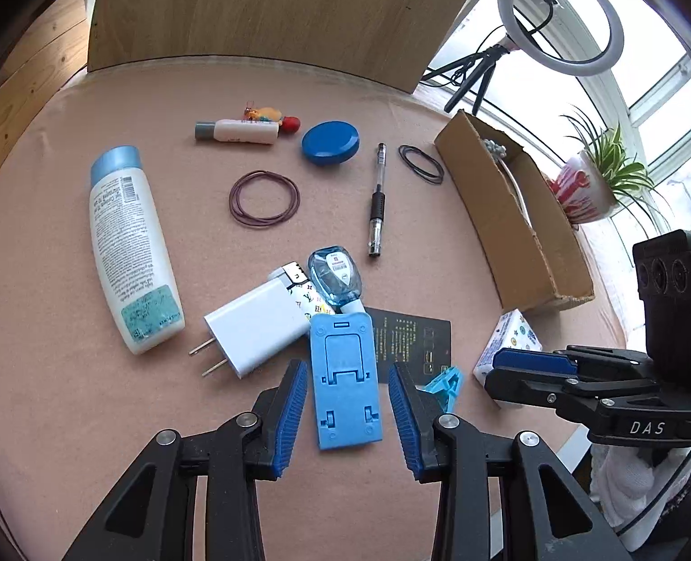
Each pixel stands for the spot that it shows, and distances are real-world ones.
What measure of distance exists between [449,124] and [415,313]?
0.851ft

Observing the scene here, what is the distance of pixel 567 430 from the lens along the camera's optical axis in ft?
0.733

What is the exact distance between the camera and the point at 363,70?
1.156ft

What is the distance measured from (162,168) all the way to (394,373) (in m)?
0.215

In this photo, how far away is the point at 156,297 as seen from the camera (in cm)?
11.8

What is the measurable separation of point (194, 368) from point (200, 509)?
82 mm

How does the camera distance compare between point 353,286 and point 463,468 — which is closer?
point 463,468

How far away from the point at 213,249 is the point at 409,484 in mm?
200

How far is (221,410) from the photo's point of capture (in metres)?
0.126

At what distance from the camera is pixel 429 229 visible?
0.814ft

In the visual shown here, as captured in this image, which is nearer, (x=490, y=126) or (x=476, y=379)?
(x=476, y=379)

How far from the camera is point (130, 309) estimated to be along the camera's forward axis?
0.358ft

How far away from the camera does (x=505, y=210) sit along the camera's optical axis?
0.236 meters

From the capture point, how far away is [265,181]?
200 millimetres

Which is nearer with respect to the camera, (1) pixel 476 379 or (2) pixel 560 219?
(1) pixel 476 379

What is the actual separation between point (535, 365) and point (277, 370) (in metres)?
0.157

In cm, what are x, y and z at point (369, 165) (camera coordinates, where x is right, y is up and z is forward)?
(2.3, 11.3, 25.5)

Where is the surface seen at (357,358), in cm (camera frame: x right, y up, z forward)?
(0.7, -4.4, 15.2)

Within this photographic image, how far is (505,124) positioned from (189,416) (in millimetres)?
906

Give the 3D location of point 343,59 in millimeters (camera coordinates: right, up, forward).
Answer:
(-4, 345, 330)

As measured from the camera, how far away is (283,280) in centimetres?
16.1

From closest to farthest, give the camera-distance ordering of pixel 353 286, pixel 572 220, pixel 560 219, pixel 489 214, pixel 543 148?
pixel 353 286 < pixel 489 214 < pixel 560 219 < pixel 572 220 < pixel 543 148

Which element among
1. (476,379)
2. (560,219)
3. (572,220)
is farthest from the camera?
(572,220)
